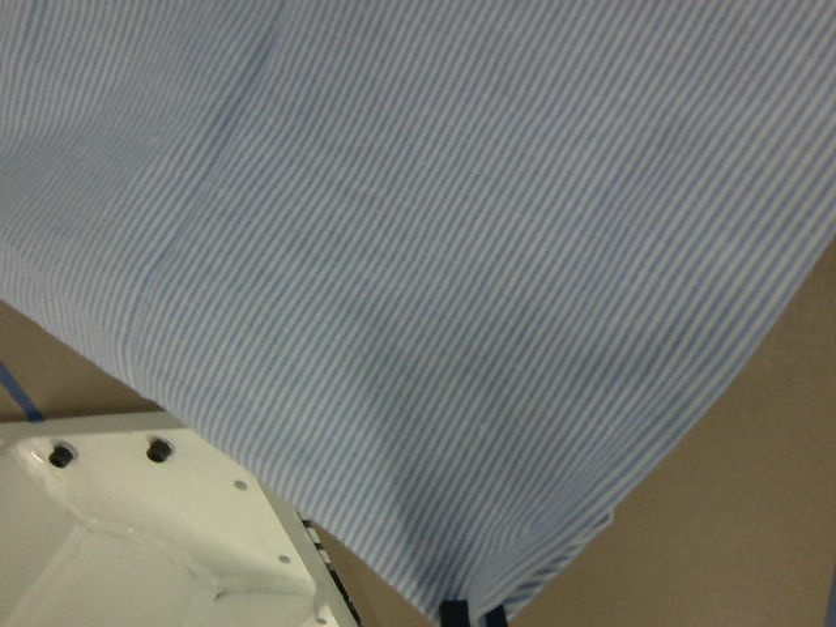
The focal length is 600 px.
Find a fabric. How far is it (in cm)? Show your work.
Position in the image: (446, 257)
Endpoints: (18, 308), (781, 308)
Span in the image = 781 − 18 = 763 px
True span ≈ 23.7 cm
Depth = focal length × true span / span in the image = 600 × 23.7 / 763 = 18.6 cm
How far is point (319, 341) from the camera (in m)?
0.183
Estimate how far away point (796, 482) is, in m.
0.251
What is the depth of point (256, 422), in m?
0.182
